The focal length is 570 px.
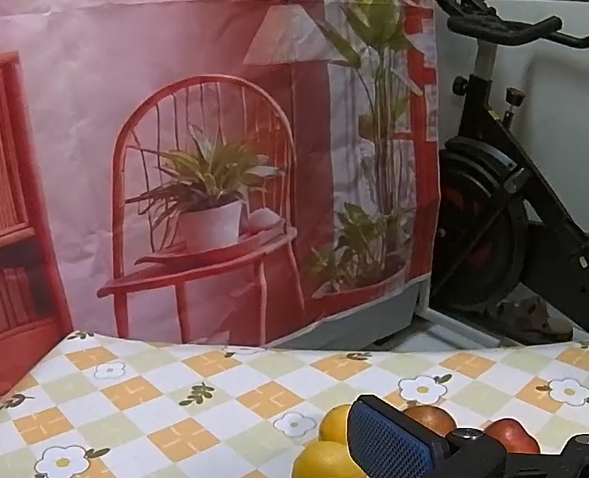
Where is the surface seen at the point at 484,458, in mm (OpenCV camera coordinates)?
(35, 37, 91)

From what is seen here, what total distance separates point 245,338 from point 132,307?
291mm

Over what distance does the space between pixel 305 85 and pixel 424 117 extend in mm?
411

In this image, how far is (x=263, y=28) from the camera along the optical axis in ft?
3.488

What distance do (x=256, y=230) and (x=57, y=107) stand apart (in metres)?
0.485

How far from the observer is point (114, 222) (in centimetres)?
95.7

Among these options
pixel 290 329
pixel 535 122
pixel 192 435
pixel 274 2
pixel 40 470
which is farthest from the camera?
pixel 535 122

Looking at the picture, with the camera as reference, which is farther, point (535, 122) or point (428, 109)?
point (535, 122)

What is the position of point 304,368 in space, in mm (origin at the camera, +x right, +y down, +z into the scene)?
(15, 154, 672)

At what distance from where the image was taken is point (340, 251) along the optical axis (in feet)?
4.426

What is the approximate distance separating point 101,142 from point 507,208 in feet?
3.479

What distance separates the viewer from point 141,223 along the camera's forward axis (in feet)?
3.255

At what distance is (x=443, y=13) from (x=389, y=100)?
0.393 m

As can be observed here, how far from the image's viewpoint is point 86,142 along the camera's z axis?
2.910 feet

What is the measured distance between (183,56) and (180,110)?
10.0 centimetres

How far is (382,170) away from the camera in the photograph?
1.378 m

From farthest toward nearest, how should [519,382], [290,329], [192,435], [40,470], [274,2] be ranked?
[290,329]
[274,2]
[519,382]
[192,435]
[40,470]

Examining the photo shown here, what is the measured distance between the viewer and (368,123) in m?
1.316

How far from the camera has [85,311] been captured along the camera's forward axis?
37.62 inches

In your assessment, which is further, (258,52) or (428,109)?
(428,109)

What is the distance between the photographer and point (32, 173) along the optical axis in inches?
32.88

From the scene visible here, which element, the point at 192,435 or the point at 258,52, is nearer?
the point at 192,435

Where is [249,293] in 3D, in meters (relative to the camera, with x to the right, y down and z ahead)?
(-0.094, 0.115, 1.193)
